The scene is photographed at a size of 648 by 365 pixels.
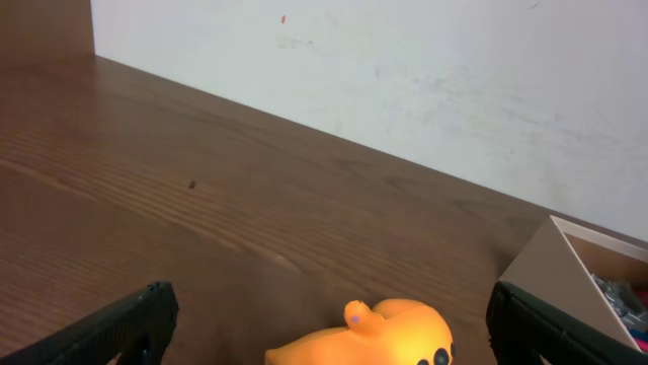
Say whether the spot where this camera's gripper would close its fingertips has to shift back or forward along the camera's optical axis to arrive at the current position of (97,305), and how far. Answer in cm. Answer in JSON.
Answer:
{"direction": "forward", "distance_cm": 14.4}

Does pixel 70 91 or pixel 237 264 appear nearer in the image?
pixel 237 264

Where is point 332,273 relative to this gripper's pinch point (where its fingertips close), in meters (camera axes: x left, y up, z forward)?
(-0.007, -0.057, 0.237)

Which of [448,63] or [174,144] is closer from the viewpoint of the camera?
[174,144]

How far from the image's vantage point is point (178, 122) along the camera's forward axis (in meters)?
0.504

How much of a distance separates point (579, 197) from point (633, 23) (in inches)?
11.15

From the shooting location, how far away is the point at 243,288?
0.288 metres

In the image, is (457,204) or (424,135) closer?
(457,204)

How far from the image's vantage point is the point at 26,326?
21.6 cm

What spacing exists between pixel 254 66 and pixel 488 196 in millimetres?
478

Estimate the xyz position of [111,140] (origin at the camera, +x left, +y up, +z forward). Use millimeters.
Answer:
(276, 55, 418)

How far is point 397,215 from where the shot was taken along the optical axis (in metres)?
0.453

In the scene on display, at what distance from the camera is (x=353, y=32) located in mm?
527

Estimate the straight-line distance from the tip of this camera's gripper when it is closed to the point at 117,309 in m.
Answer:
0.051

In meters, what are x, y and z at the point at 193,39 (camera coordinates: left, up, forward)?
(0.237, 0.257, 0.582)

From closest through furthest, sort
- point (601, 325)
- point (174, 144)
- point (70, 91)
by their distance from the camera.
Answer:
point (601, 325)
point (174, 144)
point (70, 91)

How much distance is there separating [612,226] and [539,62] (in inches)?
13.95

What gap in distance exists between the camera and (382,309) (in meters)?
0.247

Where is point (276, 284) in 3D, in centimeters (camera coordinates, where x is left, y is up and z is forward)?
(4.6, -9.3, 30.2)

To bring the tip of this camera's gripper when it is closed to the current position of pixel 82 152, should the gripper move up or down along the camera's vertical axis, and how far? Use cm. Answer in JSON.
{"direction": "up", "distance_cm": 7.0}

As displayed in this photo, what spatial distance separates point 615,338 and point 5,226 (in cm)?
47.5

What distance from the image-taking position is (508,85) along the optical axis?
0.521 metres

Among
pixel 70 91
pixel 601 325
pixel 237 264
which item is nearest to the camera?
pixel 601 325

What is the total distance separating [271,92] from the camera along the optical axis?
0.602 metres

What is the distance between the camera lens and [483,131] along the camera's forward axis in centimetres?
56.4

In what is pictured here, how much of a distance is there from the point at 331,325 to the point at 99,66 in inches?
24.50

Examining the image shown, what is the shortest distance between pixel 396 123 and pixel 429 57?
0.394 ft
